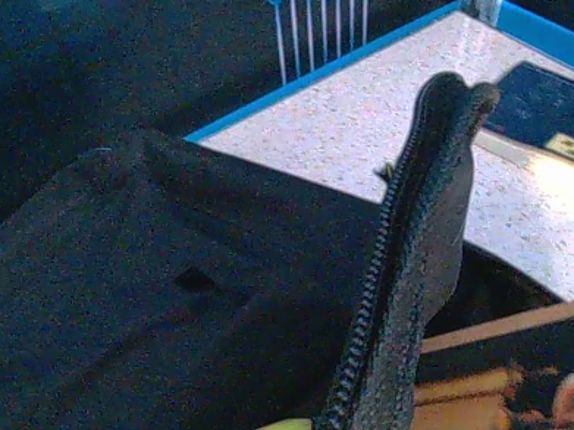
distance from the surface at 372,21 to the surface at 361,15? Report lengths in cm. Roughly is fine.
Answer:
Around 2 centimeters.
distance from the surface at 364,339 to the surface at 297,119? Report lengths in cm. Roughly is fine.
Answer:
Around 47 centimeters.
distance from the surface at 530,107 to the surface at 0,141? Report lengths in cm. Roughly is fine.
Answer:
Around 44 centimeters.
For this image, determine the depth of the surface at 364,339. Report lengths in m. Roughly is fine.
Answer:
It's 0.08 meters away.
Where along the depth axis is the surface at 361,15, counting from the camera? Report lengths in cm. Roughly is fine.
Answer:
Close to 61 centimeters.
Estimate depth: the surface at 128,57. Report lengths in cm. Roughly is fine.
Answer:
It's roughly 47 centimeters from the lens.
